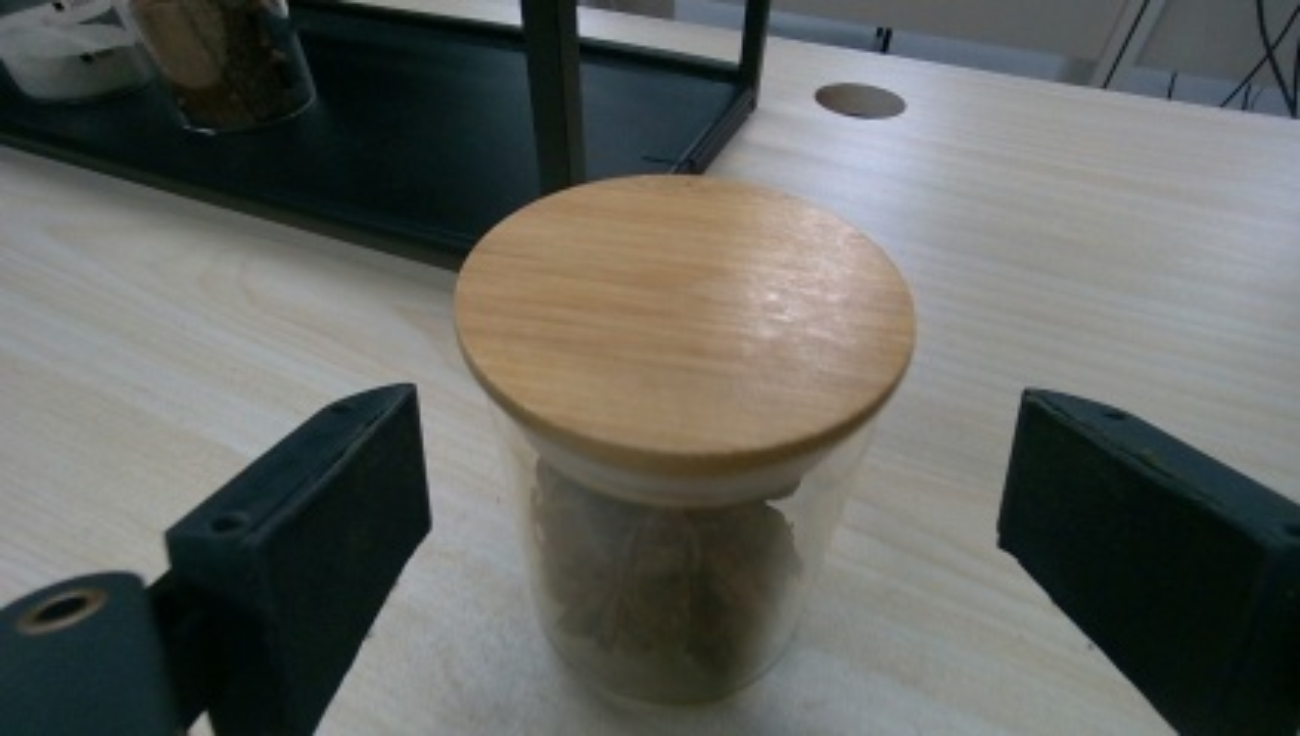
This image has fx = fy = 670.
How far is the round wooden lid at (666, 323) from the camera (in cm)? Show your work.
Real size ≈ 6.4 cm
Opposite edges: (455, 300), (909, 351)
Size in the image = √((909 - 455)² + (351 - 300)²) = 457 px
Depth = focal length · real size / size in the image = 670 · 6.4 / 457 = 9.4 cm
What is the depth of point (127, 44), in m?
0.319
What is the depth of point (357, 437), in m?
0.077
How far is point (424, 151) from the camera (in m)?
0.289
